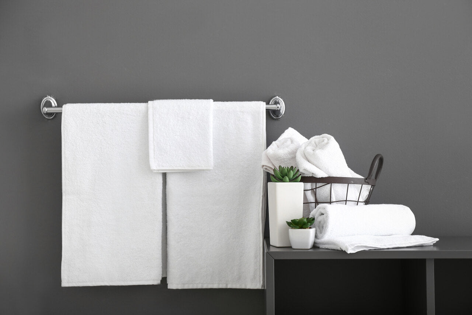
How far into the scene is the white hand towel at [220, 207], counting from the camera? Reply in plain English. The estimated depth of the white hand towel at [220, 207] from the camera is 1.67 m.
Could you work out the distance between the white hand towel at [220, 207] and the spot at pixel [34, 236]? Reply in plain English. The white hand towel at [220, 207] and the spot at pixel [34, 236] sit about 0.53 m from each other.
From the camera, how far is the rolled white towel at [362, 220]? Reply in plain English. The picture puts the rolled white towel at [362, 220] at a depth of 1.46 m.
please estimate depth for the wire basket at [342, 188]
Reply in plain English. From the lens, the wire basket at [342, 188] is about 1.54 m away.
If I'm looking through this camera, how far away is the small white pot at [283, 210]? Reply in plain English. The small white pot at [283, 210] appears at a camera distance of 1.47 m.
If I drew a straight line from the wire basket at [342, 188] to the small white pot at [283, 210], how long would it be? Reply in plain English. From the wire basket at [342, 188] to the small white pot at [283, 210] it is 0.17 m.
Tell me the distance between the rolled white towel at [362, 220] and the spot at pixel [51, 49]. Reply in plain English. The rolled white towel at [362, 220] and the spot at pixel [51, 49] sit about 0.97 m from each other.
